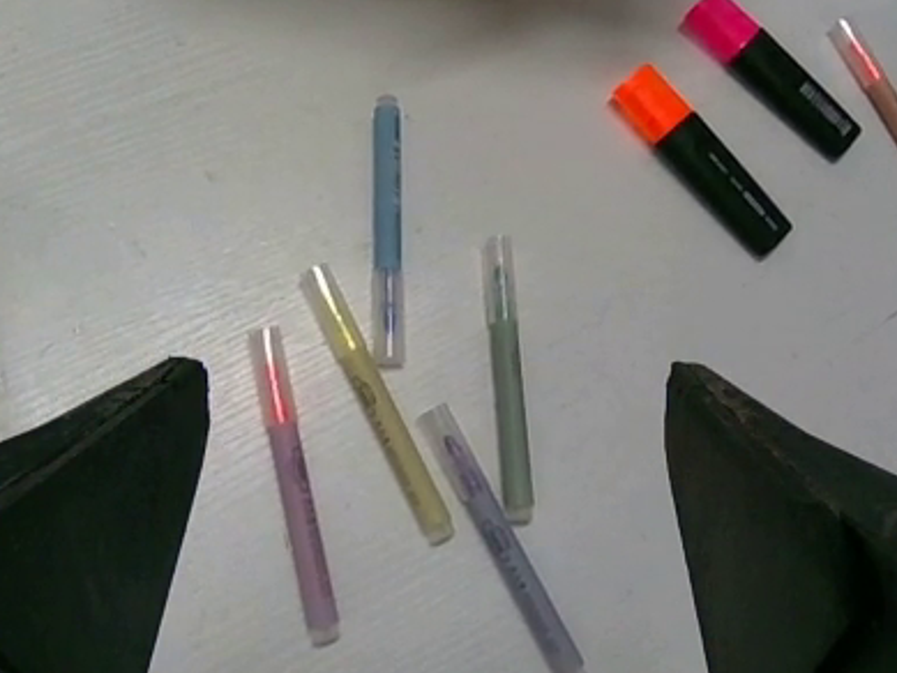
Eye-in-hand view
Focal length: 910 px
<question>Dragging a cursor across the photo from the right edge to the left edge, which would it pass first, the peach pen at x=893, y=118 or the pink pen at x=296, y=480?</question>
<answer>The peach pen.</answer>
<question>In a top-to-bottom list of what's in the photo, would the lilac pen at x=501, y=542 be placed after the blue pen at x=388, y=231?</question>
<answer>Yes.</answer>
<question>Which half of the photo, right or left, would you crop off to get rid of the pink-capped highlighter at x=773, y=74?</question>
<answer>Right.</answer>
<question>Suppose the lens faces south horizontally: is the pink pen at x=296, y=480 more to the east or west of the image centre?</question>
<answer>East.</answer>
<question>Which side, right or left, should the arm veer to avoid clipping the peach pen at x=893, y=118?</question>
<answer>Left.</answer>
